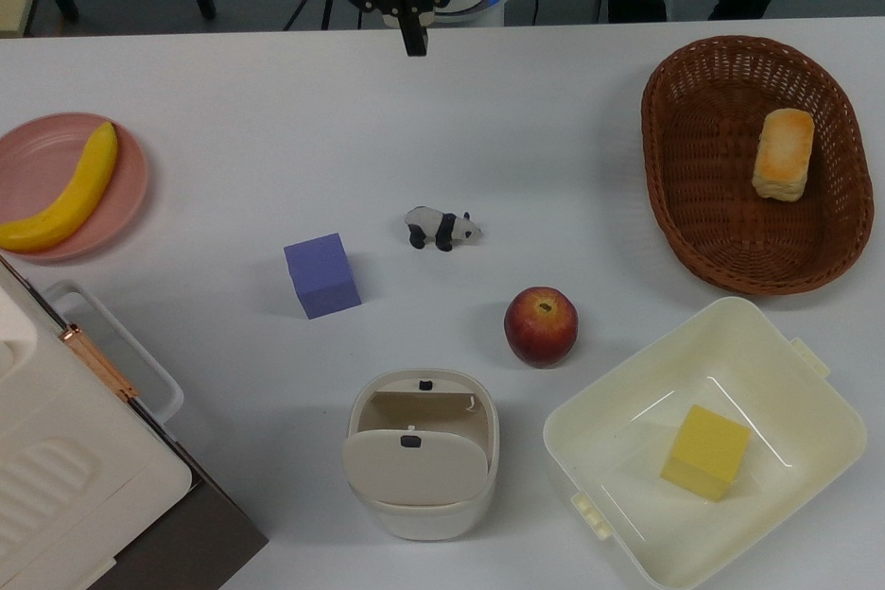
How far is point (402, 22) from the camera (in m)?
0.614
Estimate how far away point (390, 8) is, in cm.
60.4
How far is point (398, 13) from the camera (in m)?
0.607
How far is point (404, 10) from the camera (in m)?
0.620
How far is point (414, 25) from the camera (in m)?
0.616
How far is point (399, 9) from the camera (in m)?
0.605
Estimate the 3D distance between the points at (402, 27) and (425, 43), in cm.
2.3
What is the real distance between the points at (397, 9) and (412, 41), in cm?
2.9
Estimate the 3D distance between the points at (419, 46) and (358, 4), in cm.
5.4
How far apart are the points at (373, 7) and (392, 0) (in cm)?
1.9
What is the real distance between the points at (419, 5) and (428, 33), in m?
0.038
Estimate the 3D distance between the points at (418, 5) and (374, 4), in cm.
3.3
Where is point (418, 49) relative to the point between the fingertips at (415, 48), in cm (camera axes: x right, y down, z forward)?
0.4, 0.5, -1.3
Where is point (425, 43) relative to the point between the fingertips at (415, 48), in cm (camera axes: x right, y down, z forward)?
0.9, 0.1, -1.2
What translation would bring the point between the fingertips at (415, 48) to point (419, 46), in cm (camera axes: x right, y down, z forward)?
0.5, 0.4, -1.5
